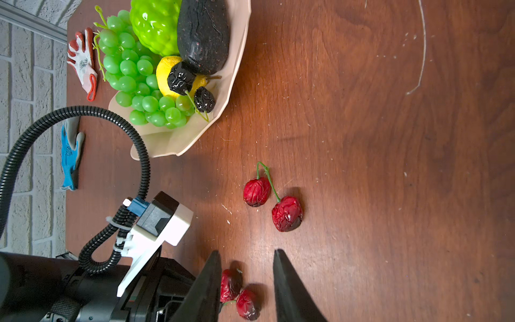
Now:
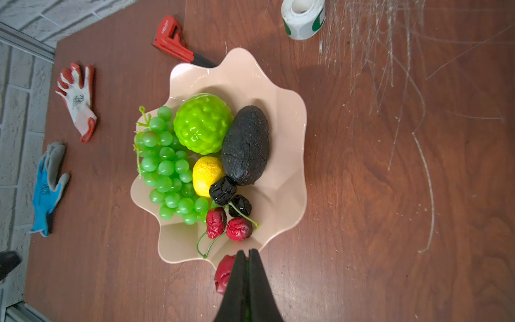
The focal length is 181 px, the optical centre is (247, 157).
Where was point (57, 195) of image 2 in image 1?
[77, 152]
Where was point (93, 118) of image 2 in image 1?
[94, 74]
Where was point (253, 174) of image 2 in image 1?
[207, 49]
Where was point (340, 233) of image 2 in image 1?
[312, 103]
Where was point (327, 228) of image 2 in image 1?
[298, 103]
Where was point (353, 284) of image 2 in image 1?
[328, 158]
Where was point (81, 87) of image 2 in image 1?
[84, 50]
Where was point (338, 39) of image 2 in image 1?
out of view
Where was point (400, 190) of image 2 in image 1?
[380, 26]
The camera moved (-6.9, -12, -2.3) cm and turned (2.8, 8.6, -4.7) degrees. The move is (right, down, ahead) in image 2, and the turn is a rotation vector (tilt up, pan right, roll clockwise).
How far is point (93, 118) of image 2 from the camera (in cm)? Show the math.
In image 1: (94, 74)
Lens distortion: small, but non-square pixels can throw off triangulation
Depth ~ 42.3 cm
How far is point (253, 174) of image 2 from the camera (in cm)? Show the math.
In image 1: (207, 49)
Lens distortion: small, but non-square pixels can throw off triangulation
Depth ~ 21.0 cm
